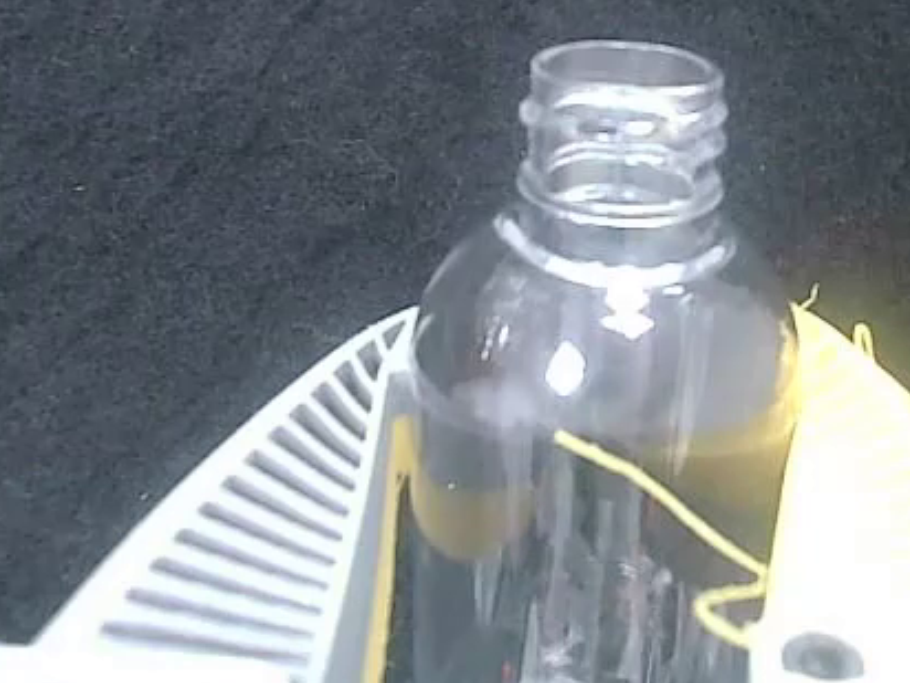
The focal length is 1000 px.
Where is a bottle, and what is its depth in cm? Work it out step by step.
Pixel: (604, 314)
Endpoints: (414, 391), (789, 391)
Span in pixels = 789 - 414 = 375 px
True span ≈ 4.1 cm
Distance from the camera = focal length · true span / span in pixels = 1000 · 4.1 / 375 = 10.9 cm
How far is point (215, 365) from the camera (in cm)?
16.8
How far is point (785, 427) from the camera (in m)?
0.11
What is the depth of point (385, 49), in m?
0.19
